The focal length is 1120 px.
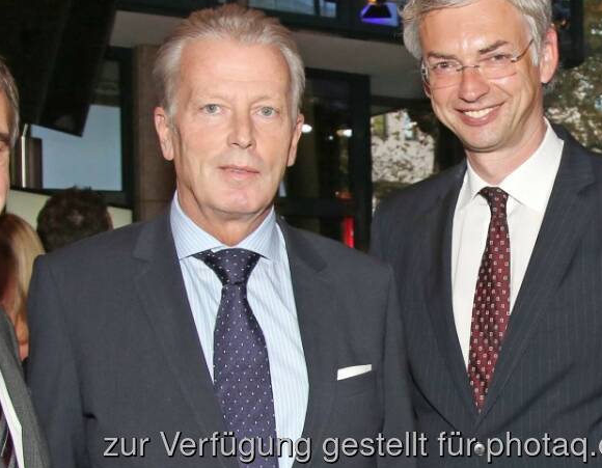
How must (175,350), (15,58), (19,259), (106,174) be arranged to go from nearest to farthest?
(175,350) < (19,259) < (15,58) < (106,174)

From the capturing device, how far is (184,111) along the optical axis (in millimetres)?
1933

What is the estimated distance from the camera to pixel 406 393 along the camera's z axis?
6.38 ft

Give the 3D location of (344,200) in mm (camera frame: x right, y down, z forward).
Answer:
(366, -270, 9450)

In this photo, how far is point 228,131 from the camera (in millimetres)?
1890

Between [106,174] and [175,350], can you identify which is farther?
[106,174]

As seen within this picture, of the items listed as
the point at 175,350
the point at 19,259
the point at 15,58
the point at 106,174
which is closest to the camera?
the point at 175,350

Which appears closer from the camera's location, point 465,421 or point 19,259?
point 465,421

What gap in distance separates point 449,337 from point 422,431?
19 cm

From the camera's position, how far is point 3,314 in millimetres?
1916

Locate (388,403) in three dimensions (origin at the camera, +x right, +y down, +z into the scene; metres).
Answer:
(0.15, 0.29, 1.92)

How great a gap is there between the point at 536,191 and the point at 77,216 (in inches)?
109

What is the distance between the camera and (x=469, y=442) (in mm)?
1916

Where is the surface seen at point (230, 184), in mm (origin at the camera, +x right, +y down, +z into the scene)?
(-113, -79, 1879)

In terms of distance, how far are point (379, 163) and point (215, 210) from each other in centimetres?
790

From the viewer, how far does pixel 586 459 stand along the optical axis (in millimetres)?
1864

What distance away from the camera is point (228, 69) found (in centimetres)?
191

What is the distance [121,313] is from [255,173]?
12.5 inches

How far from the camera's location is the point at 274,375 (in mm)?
1841

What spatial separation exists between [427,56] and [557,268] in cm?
48

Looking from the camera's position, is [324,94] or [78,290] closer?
[78,290]

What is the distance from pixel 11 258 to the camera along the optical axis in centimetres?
380

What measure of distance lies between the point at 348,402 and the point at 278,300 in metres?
0.23
